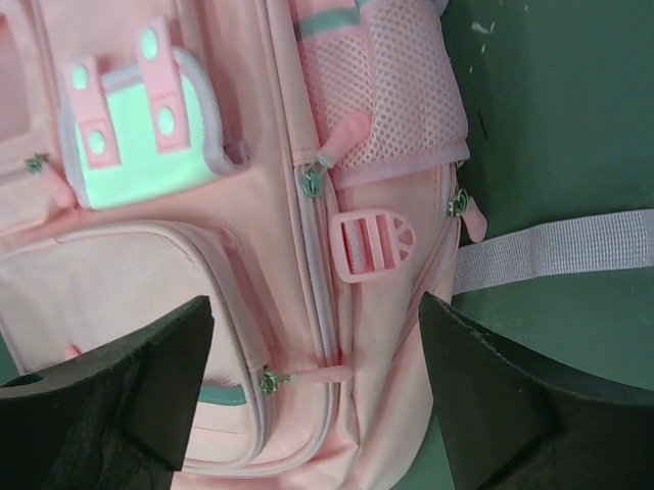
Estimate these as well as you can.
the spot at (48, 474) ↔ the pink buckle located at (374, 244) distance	138 mm
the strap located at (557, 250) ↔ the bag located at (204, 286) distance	173 mm
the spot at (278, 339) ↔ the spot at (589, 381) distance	145 mm
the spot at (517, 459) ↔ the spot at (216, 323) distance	141 mm
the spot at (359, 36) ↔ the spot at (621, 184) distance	139 mm
